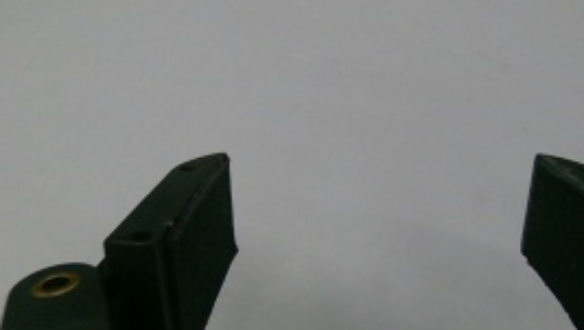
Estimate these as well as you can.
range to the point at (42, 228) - 154 mm
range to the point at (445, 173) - 166 mm
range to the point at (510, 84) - 205 mm
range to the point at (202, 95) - 201 mm
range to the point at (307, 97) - 200 mm
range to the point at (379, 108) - 193 mm
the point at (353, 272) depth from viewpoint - 139 mm
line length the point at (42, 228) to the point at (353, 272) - 96 mm
